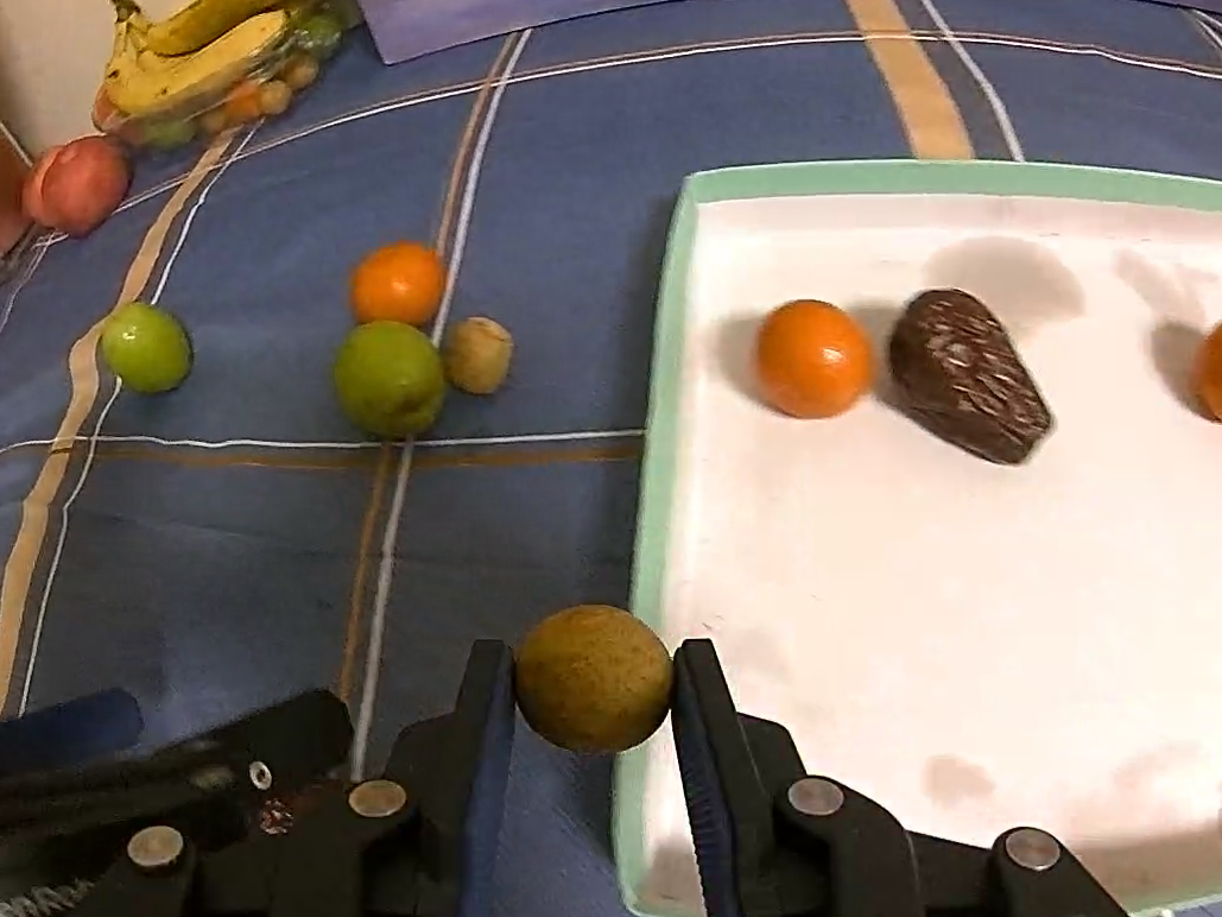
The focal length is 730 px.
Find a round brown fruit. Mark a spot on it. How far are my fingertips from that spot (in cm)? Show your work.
Where the fingertips would meet: at (589, 673), depth ≈ 12.9 cm
Round brown fruit: at (589, 677), depth ≈ 10.9 cm
Ahead = object depth − fingertip depth = 10.9 − 12.9 = -2.0 cm
Right of the fingertips ≈ 0.0 cm
Down from the fingertips ≈ -0.5 cm
Distance = √(ahead² + right² + down²) = √((-2.0)² + 0.0² + (-0.5)²) = 2.1 cm
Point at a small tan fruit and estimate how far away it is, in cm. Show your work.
Pixel: (479, 356)
Opposite edges: (477, 316), (477, 396)
Apparent span = 396 − 316 = 80 px
True span ≈ 2.8 cm
Depth = focal length × true span / apparent span = 730 × 2.8 / 80 = 25.5 cm
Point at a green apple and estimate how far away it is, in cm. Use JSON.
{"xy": [145, 348], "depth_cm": 28.8}
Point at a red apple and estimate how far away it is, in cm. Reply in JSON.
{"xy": [76, 185], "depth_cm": 41.5}
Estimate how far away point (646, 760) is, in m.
0.16
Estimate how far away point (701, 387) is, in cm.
22.9
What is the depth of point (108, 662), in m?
0.25
